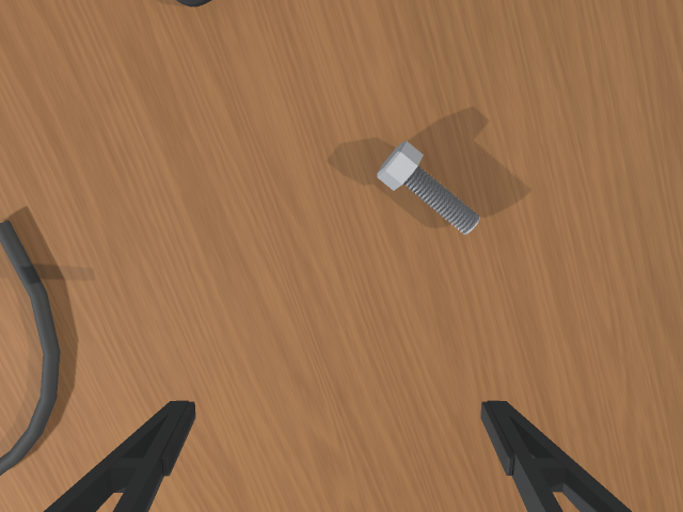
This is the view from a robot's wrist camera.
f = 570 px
Could you check if the bolt near <426, 187> is closer to the camera than 10 centimetres?
No
Pick the farther one: the point at <364, 447> or the point at <661, 49>. Answer in a sentence.
The point at <364, 447> sits farther back.
Is the gap between the camera and the point at <116, 262> smaller than 20 centimetres?
No
So is the point at <321, 438> further from the camera than 10 centimetres, would you say?
Yes
